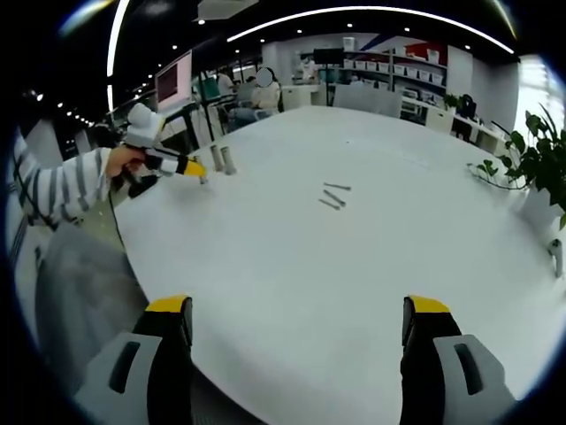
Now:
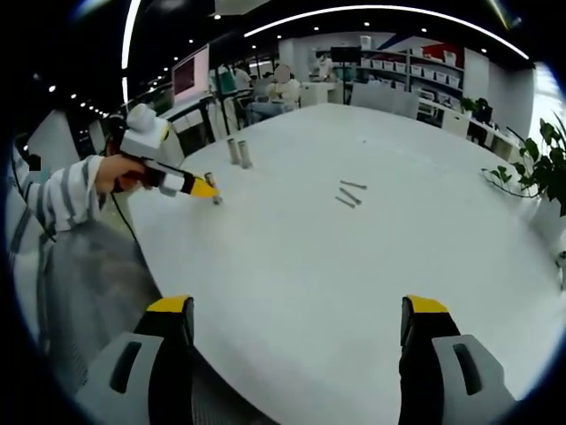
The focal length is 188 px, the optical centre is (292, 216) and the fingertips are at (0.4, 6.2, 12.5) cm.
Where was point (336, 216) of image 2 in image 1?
[322, 218]
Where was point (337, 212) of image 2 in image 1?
[322, 214]
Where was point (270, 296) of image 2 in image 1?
[259, 300]
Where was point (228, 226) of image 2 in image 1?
[215, 229]
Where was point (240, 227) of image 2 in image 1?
[226, 233]
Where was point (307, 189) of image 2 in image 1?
[291, 192]
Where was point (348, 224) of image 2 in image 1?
[334, 225]
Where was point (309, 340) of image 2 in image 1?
[302, 343]
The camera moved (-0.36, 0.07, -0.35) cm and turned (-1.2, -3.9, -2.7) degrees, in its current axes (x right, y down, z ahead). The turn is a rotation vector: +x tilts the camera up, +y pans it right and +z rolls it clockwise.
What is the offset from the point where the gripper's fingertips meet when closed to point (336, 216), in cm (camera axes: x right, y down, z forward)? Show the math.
Same point in image 1: (322, 218)
Lens distortion: small
With the camera's turn undone = (322, 218) rotated by (1.2, 3.9, 2.7) degrees = (335, 216)
Shift in x = 335 - 336 = -1 px, too small to triangulate
Estimated depth: about 27.9 cm
Right of the camera: about 6.7 cm
Down from the camera: about -0.1 cm
From the fingertips = (right, down, depth) - fingertips = (6.7, -0.1, 27.9) - (0.4, 6.2, 12.5) = (6.3, -6.3, 15.4) cm
Between the fingers? no
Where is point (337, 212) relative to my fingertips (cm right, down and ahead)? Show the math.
Same point in image 1: (322, 214)
Lens distortion: small
With the camera's turn undone = (322, 214) rotated by (1.2, 3.9, 2.7) degrees = (335, 212)
Shift in x = 335 - 337 = -2 px, too small to triangulate
Estimated depth: about 28.4 cm
Right of the camera: about 7.0 cm
Down from the camera: about -0.6 cm
From the fingertips = (right, down, depth) - fingertips = (7.0, -0.6, 28.4) - (0.4, 6.2, 12.5) = (6.6, -6.8, 15.9) cm
Between the fingers? no
